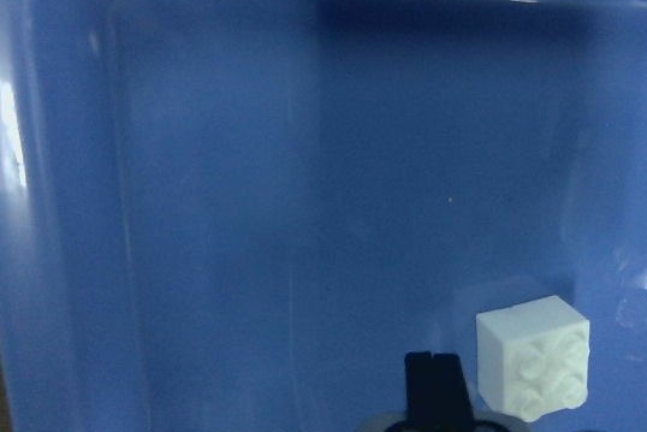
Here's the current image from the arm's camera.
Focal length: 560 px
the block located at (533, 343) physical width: 36 mm
